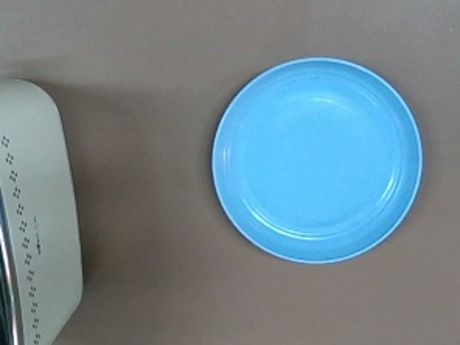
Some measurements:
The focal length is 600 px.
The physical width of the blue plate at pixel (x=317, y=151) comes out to 0.199 m.
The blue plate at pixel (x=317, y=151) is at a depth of 0.585 m.
